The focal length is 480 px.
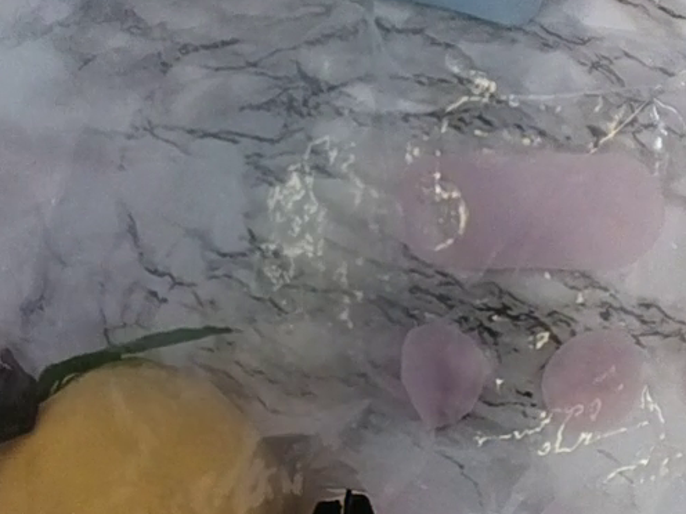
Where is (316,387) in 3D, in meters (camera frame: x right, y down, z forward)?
(-0.007, 0.033, 0.117)

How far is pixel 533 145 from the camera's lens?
10.8cm

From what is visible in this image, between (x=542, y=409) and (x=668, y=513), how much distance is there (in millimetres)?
53

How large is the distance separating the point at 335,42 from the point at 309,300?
69 millimetres

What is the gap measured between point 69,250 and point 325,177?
0.09 metres

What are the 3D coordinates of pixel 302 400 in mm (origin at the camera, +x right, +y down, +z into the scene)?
(-10, 36, 118)

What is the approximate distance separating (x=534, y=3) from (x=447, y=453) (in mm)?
111

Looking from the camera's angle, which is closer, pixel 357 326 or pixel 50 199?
pixel 357 326

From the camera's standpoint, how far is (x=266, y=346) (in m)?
0.12

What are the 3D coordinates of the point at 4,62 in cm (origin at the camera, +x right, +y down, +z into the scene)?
(-13.4, -7.9, 14.6)

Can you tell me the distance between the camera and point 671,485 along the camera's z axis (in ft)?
0.32

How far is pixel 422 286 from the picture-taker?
11.3 centimetres

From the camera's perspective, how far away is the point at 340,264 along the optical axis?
11.7 cm

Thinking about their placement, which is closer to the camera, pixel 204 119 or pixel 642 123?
pixel 642 123

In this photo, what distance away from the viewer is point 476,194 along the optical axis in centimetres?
11.1

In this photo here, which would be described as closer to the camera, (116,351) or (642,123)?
(642,123)

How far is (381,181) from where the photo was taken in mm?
116

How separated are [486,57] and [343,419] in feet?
0.33

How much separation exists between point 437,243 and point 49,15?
0.16 metres

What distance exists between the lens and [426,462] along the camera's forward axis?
11.1 centimetres

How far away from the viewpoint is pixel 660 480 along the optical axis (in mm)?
98
